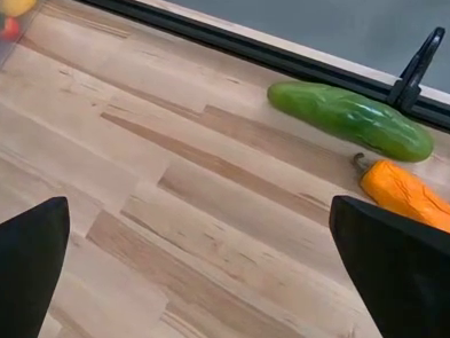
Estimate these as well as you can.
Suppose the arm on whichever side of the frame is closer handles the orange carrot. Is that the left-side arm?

no

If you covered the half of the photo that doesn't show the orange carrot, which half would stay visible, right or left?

right

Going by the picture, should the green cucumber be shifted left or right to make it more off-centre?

right

